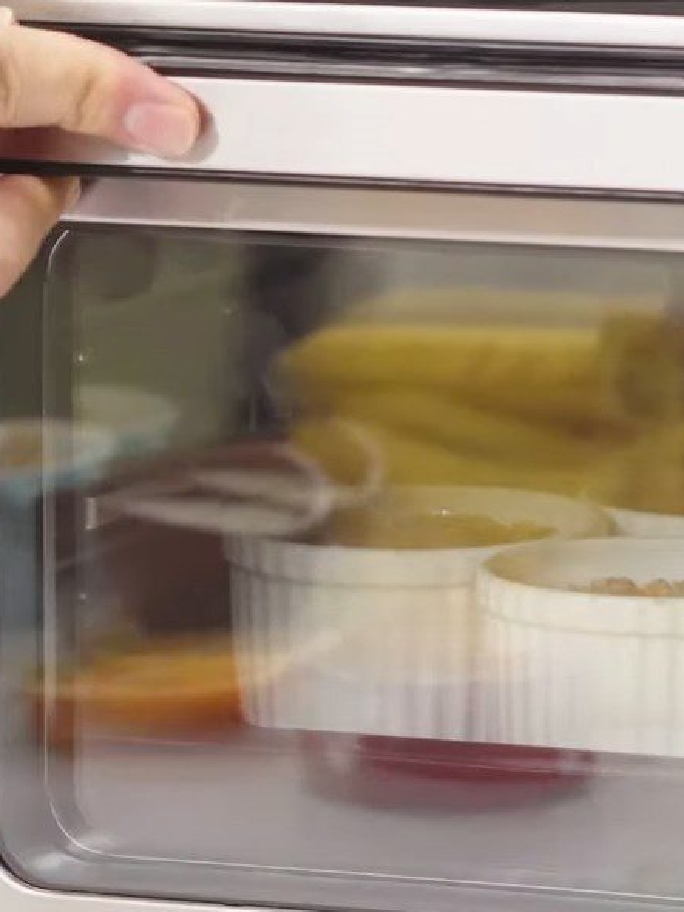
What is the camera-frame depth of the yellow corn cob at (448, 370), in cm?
109.1
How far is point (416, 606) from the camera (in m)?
1.112
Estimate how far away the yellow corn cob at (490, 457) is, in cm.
110.0
